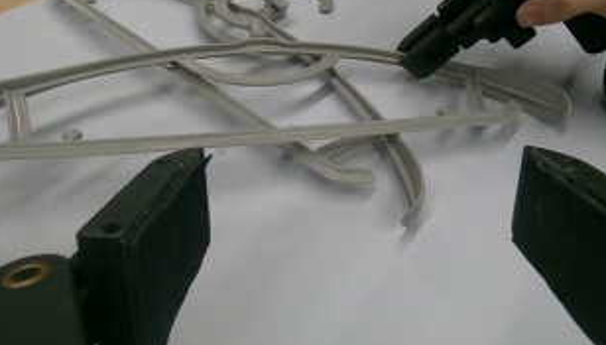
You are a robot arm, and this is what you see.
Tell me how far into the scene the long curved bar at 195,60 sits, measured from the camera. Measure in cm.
30.3

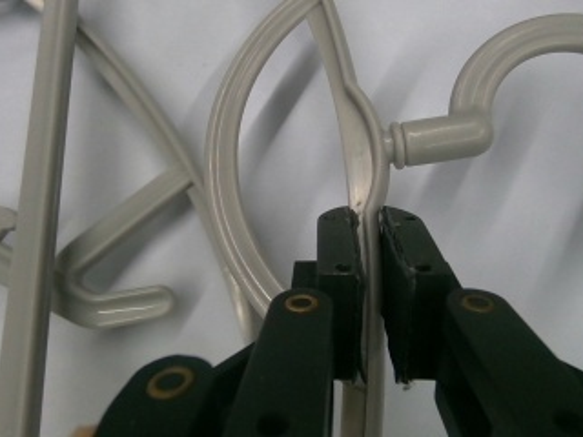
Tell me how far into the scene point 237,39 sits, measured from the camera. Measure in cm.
15.7

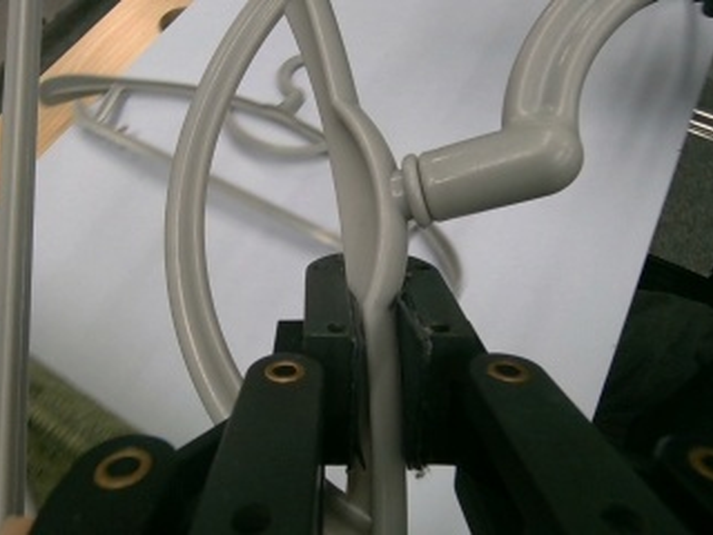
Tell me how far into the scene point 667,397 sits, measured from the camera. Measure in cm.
43.4

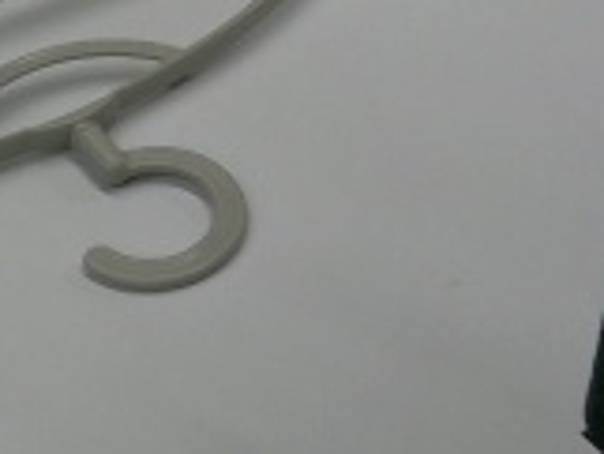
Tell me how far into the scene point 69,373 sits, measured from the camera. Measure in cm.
23.6

